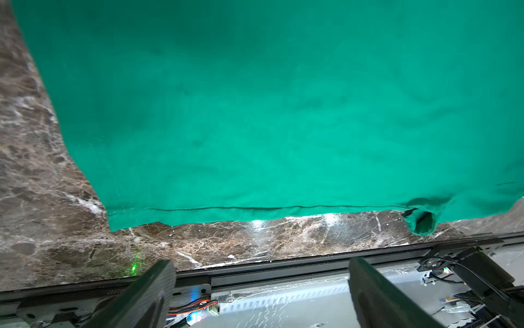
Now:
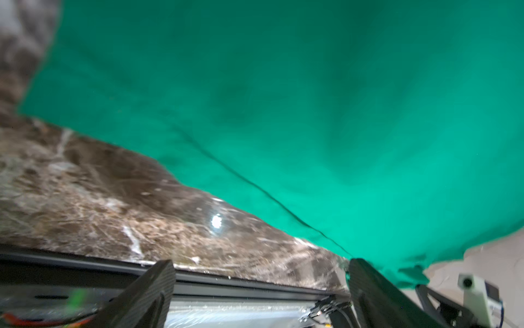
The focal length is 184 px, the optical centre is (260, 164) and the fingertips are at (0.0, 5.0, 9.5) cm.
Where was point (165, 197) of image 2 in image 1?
[179, 232]
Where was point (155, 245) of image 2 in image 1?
[200, 256]
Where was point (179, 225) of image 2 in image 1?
[200, 242]
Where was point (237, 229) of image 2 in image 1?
[233, 230]
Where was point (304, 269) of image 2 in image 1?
[338, 235]
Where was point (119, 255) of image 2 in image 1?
[190, 267]
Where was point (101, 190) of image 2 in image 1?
[155, 241]
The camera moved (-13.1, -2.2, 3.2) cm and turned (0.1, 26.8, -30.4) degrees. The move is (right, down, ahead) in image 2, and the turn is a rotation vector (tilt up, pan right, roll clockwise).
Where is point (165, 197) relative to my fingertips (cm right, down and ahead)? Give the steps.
Match in image 1: (179, 232)
Lens distortion: small
Without the rotation = (179, 232) rotated by (-0.1, -26.8, 30.4) degrees = (-3, 161)
Parallax in x = -3 - 165 = -168 px
Pixels from centre = -3 - 260 = -263 px
Depth = (focal length * move right - pixels from centre * move ahead) / parallax = (184 * (-13.1) - (-263) * 3.2) / (-168) = (-2410.4 - (-841.6)) / (-168) = -1568.8 / (-168) = 9.3 cm
Right of the camera = (x - centre x) * depth / focal length = (165 - 260) * 9.3 / 184 = -4.8 cm
Down from the camera = (y - centre y) * depth / focal length = (197 - 164) * 9.3 / 184 = 1.7 cm
From the fingertips = (right, down, depth) - fingertips = (-4.8, 1.7, 9.3) - (0.0, 5.0, 9.5) = (-4.8, -3.3, -0.2) cm
Would closing now pinch that exact spot? no
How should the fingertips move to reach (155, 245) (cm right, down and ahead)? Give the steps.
Match in image 1: (200, 256)
Lens distortion: small
Without the rotation = (200, 256) rotated by (-0.1, -26.8, 30.4) degrees = (16, 205)
Parallax in x = 16 - 155 = -139 px
Pixels from centre = 16 - 260 = -244 px
Depth = (focal length * move right - pixels from centre * move ahead) / parallax = (184 * (-13.1) - (-244) * 3.2) / (-139) = (-2410.4 - (-780.8)) / (-139) = -1629.6 / (-139) = 11.7 cm
Right of the camera ~ -6.6 cm
Down from the camera ~ 4.8 cm
From the fingertips = (right, down, depth) - fingertips = (-6.6, 4.8, 11.7) - (0.0, 5.0, 9.5) = (-6.6, -0.2, 2.2) cm
Would closing now pinch that exact spot? no
